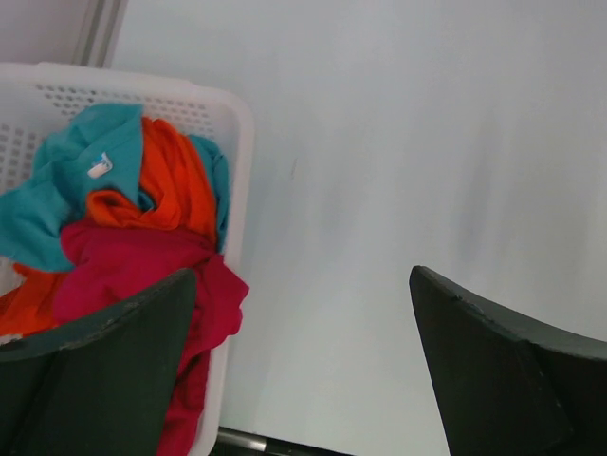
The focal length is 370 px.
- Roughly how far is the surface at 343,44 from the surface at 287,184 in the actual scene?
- 7.2 inches
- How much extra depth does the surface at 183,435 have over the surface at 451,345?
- 8.7 inches
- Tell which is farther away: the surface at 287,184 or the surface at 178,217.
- The surface at 287,184
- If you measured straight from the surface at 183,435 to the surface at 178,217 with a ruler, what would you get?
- 7.8 inches
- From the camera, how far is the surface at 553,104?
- 17.7 inches
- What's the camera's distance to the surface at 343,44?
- 17.5 inches
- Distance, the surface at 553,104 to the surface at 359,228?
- 11.2 inches
